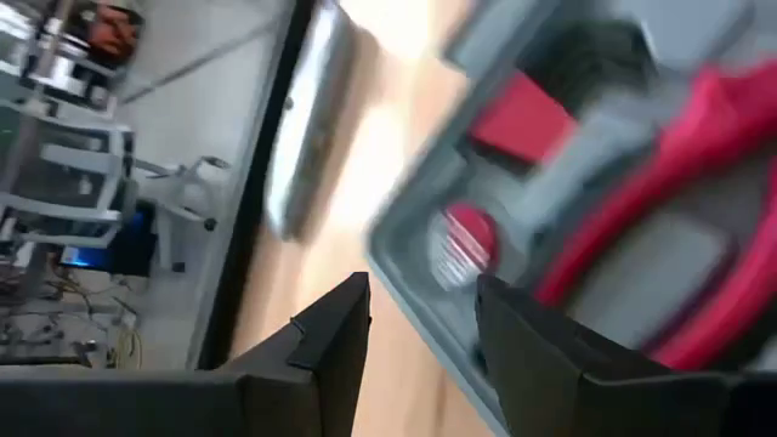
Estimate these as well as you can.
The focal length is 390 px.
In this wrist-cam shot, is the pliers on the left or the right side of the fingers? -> Right, judging by the image.
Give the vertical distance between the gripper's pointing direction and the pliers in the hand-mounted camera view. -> Go 4.4 centimetres up.
